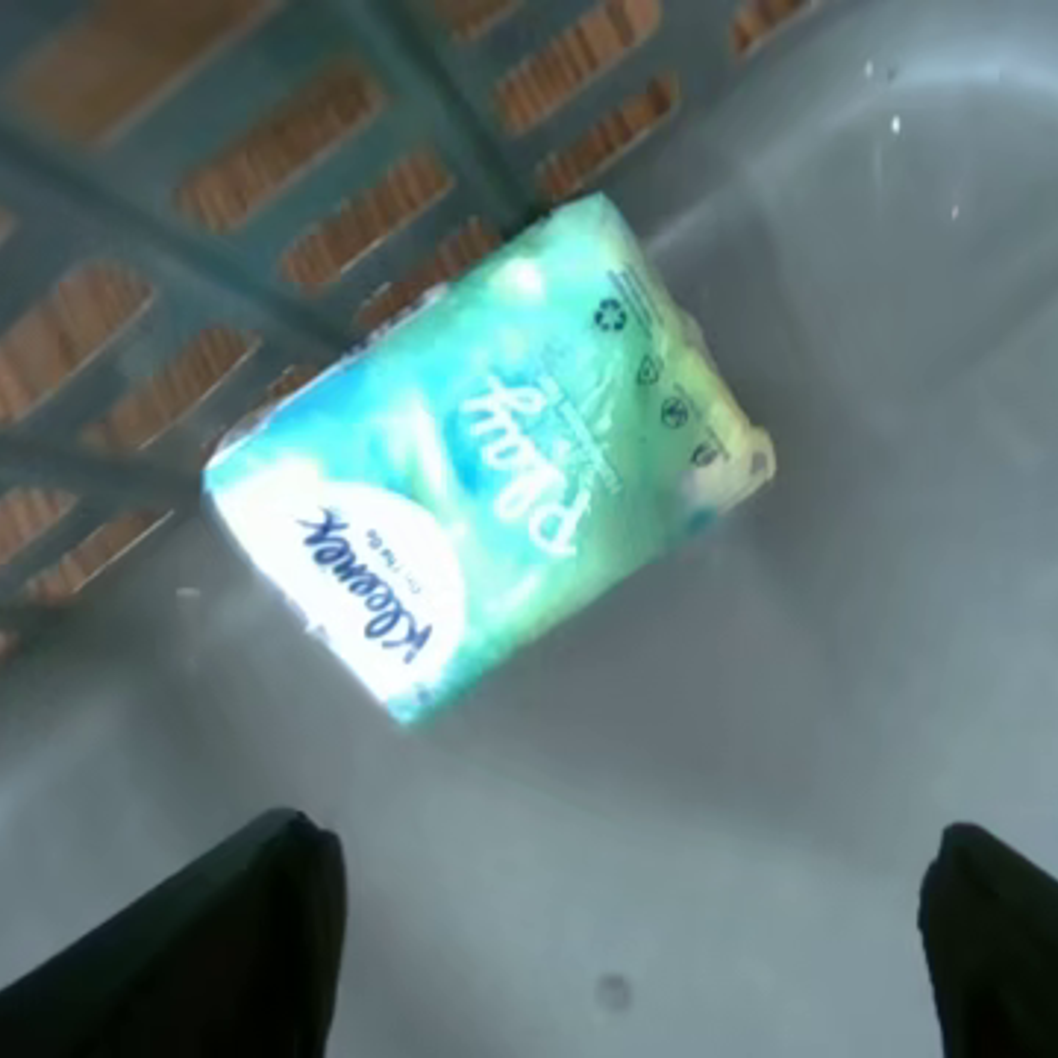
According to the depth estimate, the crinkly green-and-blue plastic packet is 14.1 centimeters from the camera.
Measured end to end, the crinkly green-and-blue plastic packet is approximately 7.3 centimeters.
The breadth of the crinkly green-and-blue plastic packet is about 5.0 centimeters.
